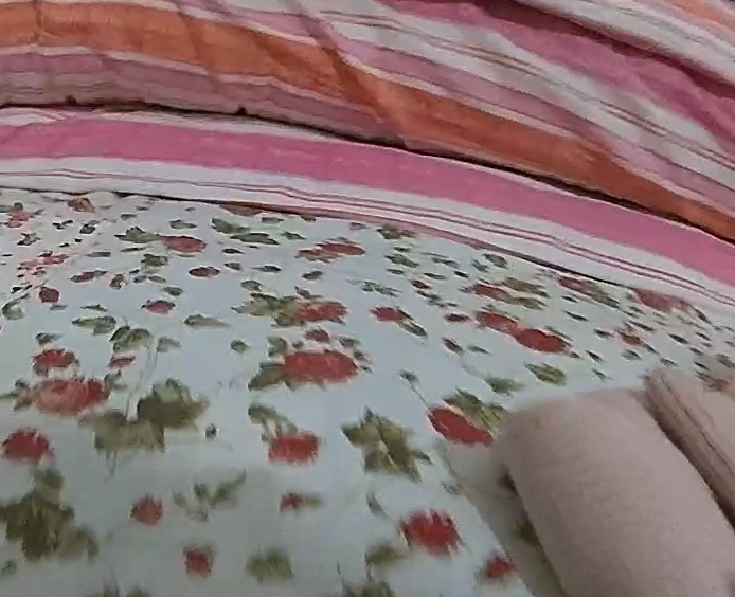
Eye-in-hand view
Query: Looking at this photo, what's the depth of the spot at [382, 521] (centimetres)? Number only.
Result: 13.7
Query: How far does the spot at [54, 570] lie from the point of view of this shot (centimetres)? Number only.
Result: 10.8
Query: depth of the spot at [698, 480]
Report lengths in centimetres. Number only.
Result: 12.8
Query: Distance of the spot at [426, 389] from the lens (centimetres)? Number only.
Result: 19.6
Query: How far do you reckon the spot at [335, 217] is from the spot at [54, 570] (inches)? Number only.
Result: 9.8
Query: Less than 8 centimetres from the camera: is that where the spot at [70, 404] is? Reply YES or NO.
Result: NO
